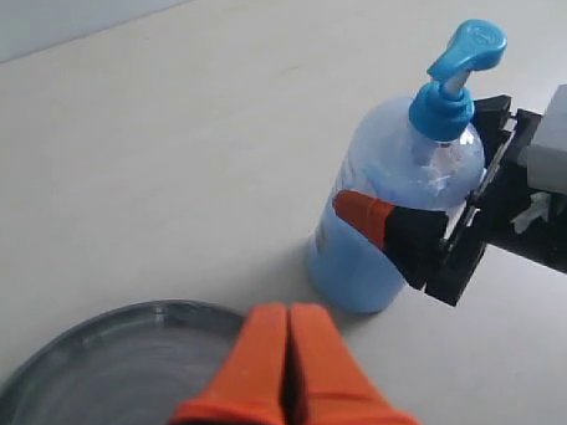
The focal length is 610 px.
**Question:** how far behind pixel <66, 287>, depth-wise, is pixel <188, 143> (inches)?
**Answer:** Approximately 3.9 inches

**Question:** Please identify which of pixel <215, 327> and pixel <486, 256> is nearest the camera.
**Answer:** Pixel <215, 327>

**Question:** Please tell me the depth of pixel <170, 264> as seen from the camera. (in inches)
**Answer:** Approximately 20.3 inches

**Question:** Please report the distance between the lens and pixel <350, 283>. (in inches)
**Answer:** Approximately 18.8 inches

